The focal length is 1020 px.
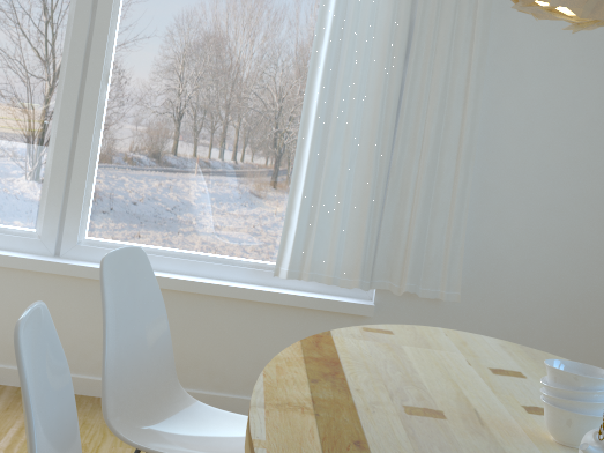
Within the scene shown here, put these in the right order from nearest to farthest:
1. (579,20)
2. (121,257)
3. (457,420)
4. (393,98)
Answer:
(579,20), (457,420), (121,257), (393,98)

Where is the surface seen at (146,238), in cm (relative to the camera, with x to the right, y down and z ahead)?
(-67, 5, 445)

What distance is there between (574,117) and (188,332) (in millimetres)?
1891

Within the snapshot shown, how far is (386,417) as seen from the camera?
2.22m

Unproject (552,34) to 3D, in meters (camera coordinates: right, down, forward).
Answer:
(1.08, -0.83, 4.33)

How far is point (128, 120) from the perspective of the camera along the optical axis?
4383 millimetres

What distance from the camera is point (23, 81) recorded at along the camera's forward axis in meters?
4.34

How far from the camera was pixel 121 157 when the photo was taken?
4.40m

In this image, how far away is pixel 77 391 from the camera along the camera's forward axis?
174 inches

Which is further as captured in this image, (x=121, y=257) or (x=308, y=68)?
(x=308, y=68)

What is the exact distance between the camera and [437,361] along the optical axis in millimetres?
2782

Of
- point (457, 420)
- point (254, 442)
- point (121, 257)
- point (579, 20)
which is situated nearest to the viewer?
point (254, 442)

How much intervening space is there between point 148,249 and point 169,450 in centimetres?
192

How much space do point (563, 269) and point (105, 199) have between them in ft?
6.55

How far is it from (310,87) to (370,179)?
47 centimetres

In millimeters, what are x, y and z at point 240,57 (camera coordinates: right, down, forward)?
(-265, -729, 4370)

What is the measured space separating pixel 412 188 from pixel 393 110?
34 centimetres

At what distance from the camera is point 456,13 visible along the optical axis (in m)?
4.25

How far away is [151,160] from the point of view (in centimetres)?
441

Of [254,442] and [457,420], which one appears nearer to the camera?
[254,442]

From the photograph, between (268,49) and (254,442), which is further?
(268,49)

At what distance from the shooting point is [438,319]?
447cm

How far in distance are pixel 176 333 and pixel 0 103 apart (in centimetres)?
123
